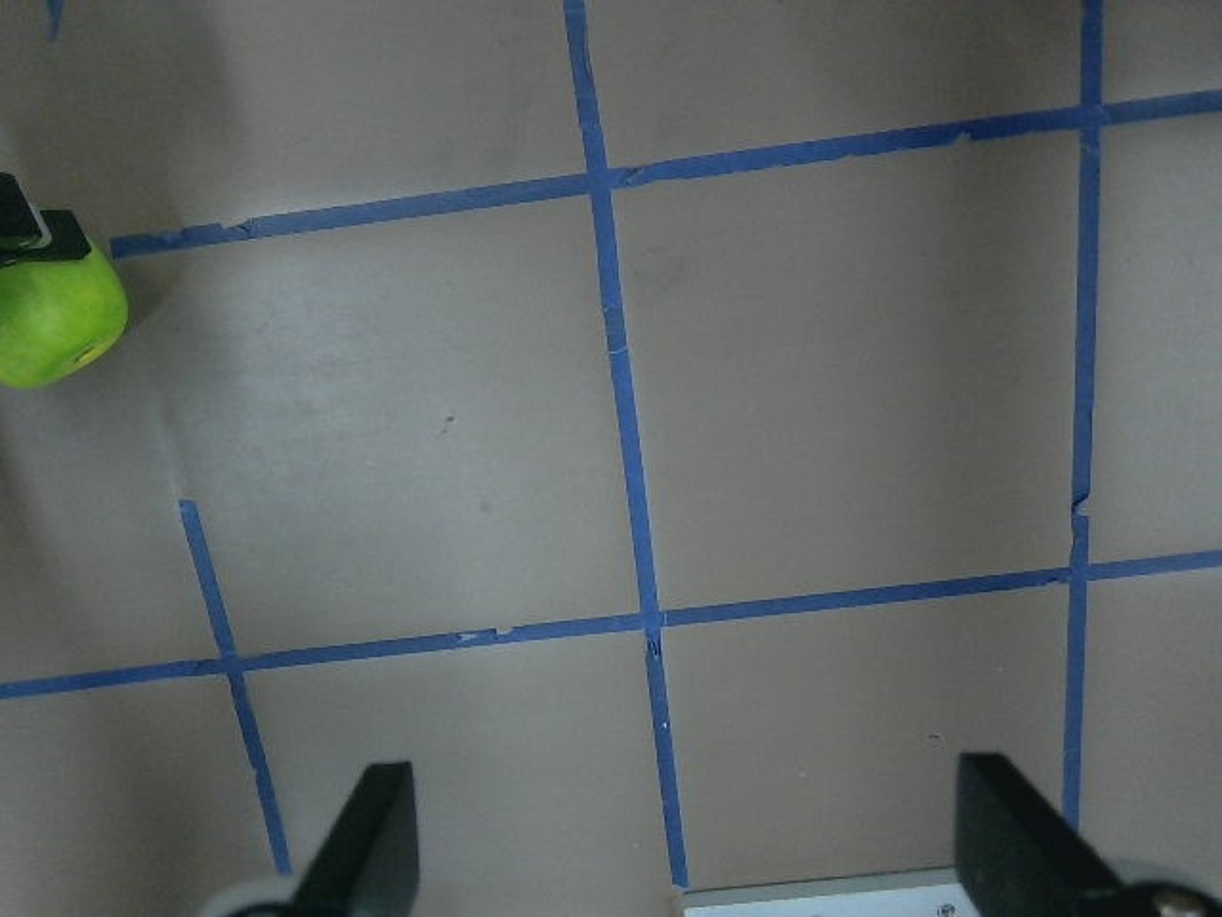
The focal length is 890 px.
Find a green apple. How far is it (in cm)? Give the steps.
Position in the image: (62, 306)
Opposite edges: (46, 263), (70, 373)
Size in pixels = √((70 - 46)² + (373 - 263)²) = 113 px
Physical size ≈ 5.1 cm
Depth = focal length · physical size / size in pixels = 890 · 5.1 / 113 = 40.2 cm
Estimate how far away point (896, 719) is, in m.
0.517
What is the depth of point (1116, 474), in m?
0.470
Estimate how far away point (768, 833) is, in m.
0.543
